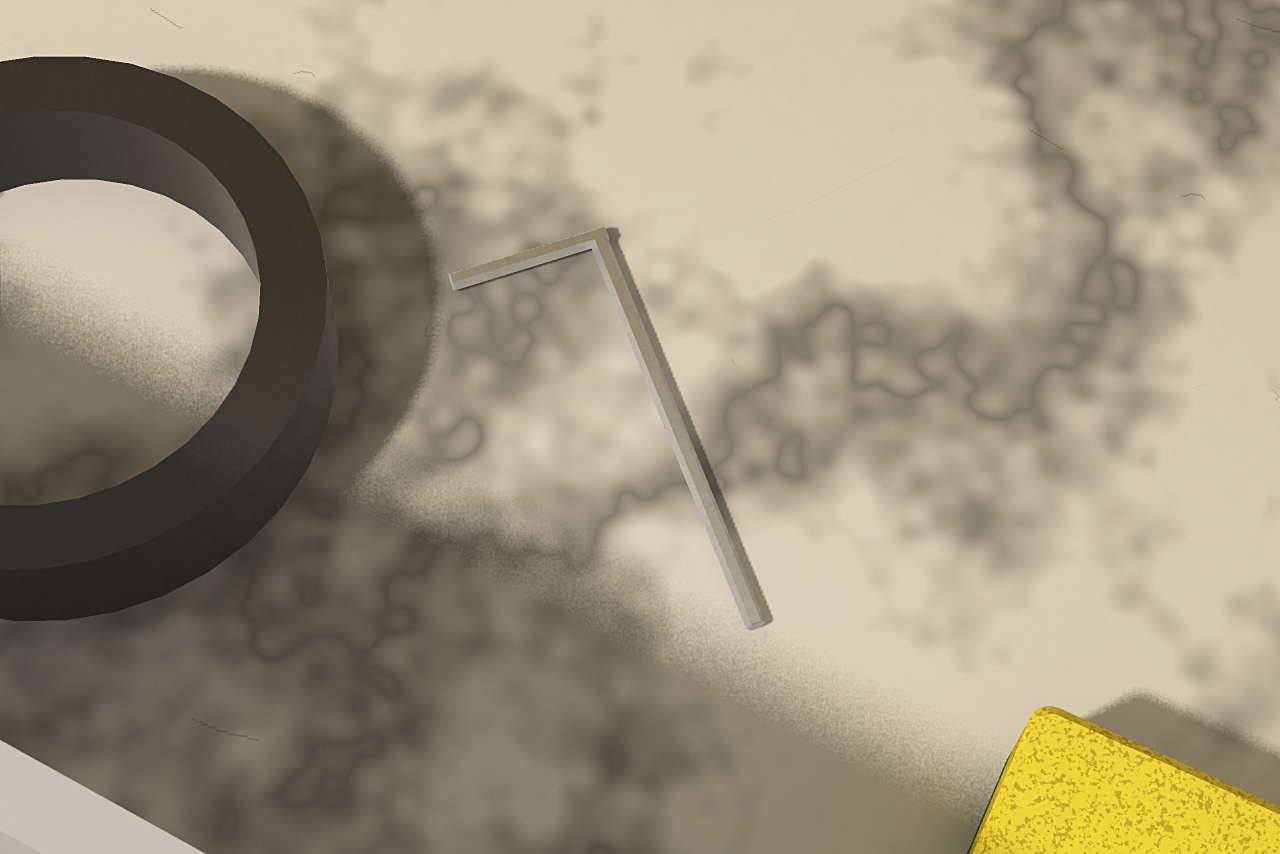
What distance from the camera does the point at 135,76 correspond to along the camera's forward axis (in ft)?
1.445

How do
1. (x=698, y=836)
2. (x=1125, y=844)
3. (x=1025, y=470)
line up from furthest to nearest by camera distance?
(x=1025, y=470)
(x=698, y=836)
(x=1125, y=844)

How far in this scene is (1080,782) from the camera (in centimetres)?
38.9

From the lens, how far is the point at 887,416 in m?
0.444

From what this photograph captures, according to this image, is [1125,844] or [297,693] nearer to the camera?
[1125,844]

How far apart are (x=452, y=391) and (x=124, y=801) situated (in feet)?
0.302

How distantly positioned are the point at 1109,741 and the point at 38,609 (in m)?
0.179

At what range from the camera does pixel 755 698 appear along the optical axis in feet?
1.380

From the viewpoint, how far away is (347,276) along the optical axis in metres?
0.452

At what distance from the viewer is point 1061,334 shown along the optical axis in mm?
451

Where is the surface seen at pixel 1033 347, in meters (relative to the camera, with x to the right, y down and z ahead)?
(0.072, -0.014, 0.450)

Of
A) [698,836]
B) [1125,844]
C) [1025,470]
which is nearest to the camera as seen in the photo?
[1125,844]

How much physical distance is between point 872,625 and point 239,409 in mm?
114

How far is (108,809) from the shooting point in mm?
287

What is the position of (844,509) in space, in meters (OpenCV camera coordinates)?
(0.036, 0.015, 0.436)

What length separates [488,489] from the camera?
0.435m

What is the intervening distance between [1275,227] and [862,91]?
8.2cm

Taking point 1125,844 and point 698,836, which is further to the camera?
point 698,836

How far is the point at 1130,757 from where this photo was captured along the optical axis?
39.1 centimetres

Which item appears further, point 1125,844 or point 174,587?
point 174,587

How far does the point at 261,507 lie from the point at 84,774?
0.176 ft

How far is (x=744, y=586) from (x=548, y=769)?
0.046 metres

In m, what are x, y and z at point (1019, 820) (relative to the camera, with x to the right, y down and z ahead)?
(0.059, 0.062, 0.386)
